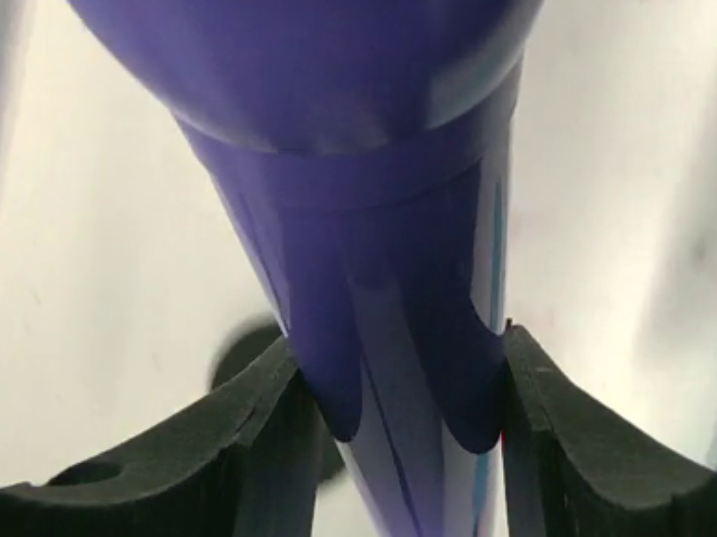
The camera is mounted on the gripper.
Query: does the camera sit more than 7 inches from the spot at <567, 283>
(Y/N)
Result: Y.
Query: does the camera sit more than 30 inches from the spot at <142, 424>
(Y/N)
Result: N.
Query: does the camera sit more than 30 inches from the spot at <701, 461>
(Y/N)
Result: N.
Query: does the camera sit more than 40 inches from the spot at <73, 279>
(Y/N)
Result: N.
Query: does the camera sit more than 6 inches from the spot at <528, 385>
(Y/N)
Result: N.
